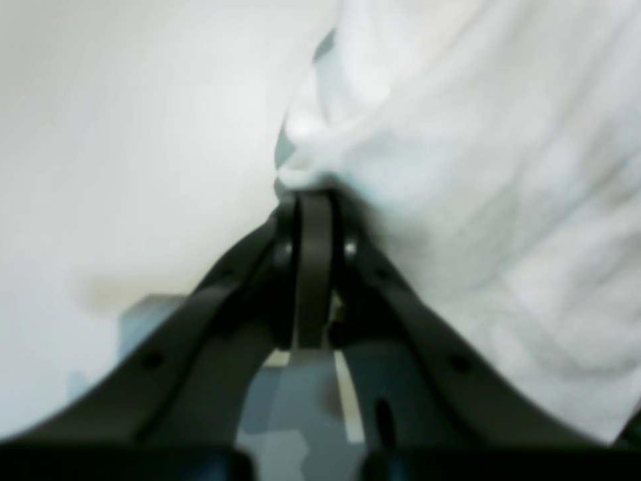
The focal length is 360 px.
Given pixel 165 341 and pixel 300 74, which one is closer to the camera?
pixel 165 341

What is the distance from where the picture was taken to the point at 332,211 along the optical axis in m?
0.102

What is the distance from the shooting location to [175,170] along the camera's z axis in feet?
0.347

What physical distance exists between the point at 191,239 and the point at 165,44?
2.15 inches

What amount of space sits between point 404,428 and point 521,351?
0.306 feet

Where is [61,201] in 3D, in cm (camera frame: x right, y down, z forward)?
(-7.2, -1.1, 9.9)

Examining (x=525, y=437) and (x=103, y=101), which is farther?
(x=103, y=101)

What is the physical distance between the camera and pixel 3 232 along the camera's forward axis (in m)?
0.096

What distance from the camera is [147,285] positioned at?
4.31 inches

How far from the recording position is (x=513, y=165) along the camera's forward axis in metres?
0.125

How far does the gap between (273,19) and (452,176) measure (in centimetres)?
7.2

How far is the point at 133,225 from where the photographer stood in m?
0.106

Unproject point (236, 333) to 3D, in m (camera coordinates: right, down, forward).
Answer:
(-0.019, 0.020, 0.079)

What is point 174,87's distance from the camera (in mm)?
102

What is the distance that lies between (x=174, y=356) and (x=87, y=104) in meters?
0.076

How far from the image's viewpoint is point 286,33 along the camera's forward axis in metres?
0.106

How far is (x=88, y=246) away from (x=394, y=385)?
92mm

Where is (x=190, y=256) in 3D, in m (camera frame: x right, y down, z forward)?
(-0.040, 0.005, 0.111)

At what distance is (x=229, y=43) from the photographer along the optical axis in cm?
10.3

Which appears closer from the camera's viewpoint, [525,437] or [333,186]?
[525,437]

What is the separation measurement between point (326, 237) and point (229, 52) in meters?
0.060
